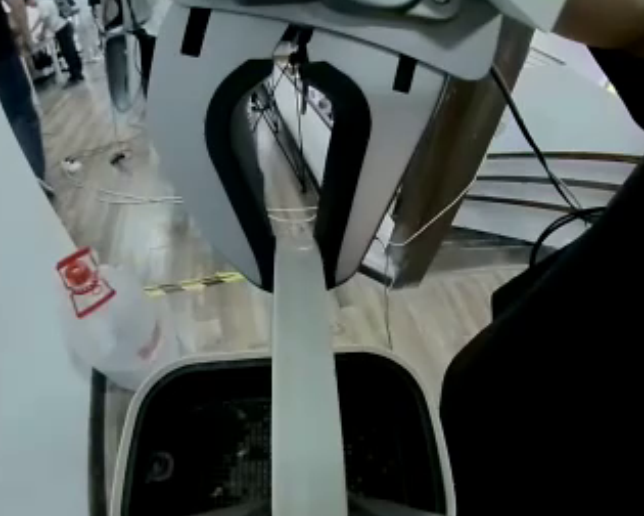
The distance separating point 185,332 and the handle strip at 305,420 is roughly 3.9ft.
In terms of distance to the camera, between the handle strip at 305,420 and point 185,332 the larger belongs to point 185,332.
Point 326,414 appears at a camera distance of 0.3ft.
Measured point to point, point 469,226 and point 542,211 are 2.1ft apart.
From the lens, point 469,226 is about 6.0ft away.
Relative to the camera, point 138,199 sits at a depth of 5.7ft.
